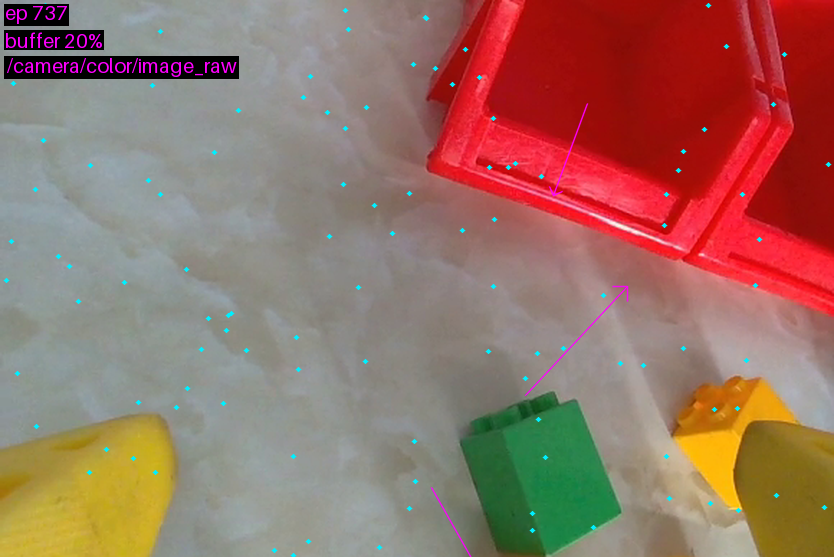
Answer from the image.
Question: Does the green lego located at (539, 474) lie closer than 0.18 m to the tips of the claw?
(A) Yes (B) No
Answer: A

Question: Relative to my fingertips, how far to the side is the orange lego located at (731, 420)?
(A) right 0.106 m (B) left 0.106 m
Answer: A

